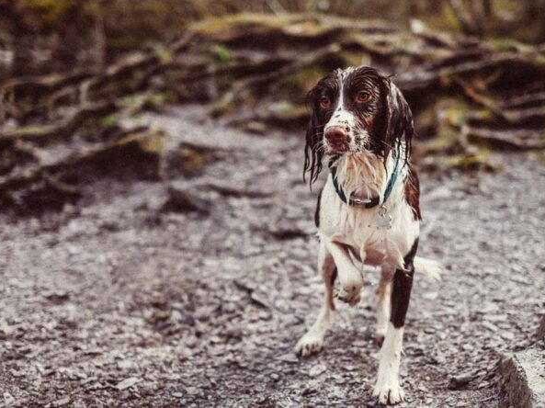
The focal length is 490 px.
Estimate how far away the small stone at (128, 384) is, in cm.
352.9
